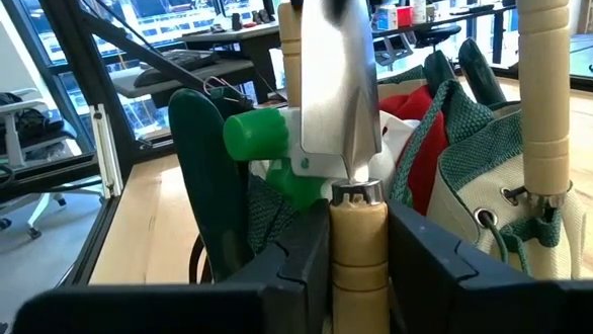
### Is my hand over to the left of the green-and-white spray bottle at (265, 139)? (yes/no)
No

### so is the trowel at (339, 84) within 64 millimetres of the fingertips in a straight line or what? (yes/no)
Yes

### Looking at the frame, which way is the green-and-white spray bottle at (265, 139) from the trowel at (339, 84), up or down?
Down

